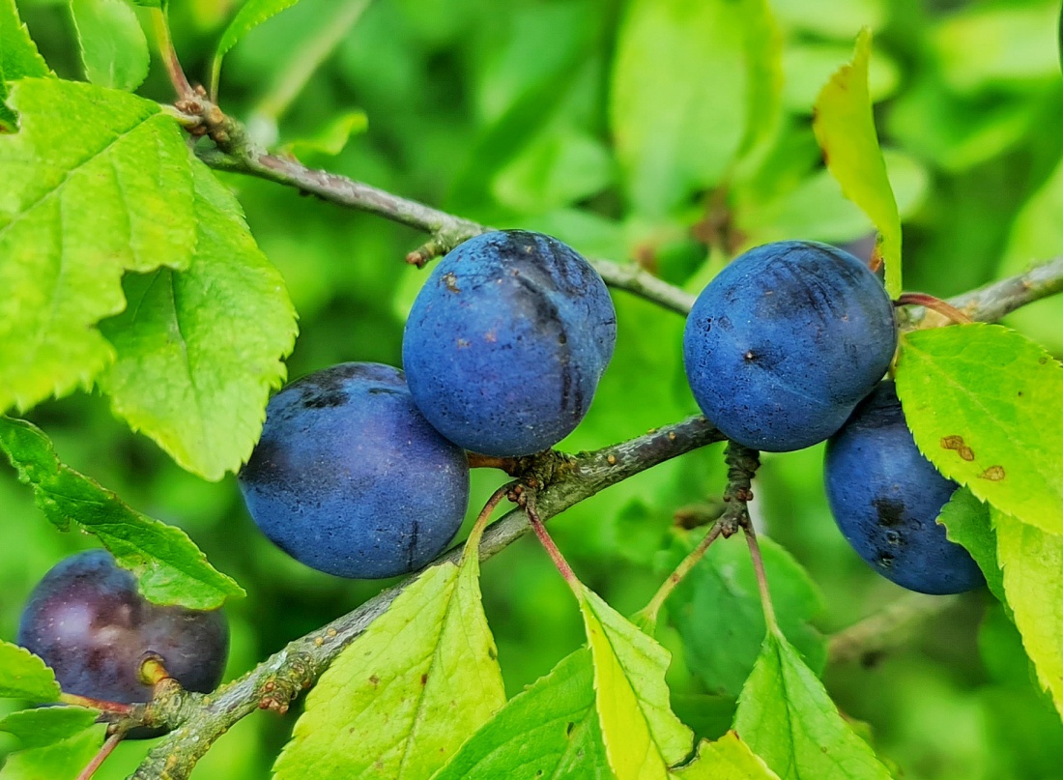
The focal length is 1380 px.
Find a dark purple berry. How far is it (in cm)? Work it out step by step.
Location: (116, 632)
Edge pixels: (27, 605), (224, 664)
Span in the image = √((224 - 27)² + (664 - 605)²) = 206 px
Actual span ≈ 1.8 cm
Depth = focal length · actual span / span in the image = 1380 · 1.8 / 206 = 12.1 cm
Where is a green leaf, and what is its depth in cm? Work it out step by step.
Location: (203, 343)
Edge pixels: (184, 467), (226, 190)
Span in the image = √((226 - 184)² + (467 - 190)²) = 280 px
Actual span ≈ 2.0 cm
Depth = focal length · actual span / span in the image = 1380 · 2.0 / 280 = 9.9 cm
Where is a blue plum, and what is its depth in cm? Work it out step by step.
Location: (354, 476)
Edge pixels: (267, 409), (447, 543)
Span in the image = √((447 - 267)² + (543 - 409)²) = 224 px
Actual span ≈ 1.8 cm
Depth = focal length · actual span / span in the image = 1380 · 1.8 / 224 = 11.1 cm
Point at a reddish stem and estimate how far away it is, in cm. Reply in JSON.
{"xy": [761, 578], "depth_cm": 11.7}
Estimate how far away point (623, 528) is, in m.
0.152
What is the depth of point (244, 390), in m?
0.097
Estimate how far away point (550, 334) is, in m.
0.102
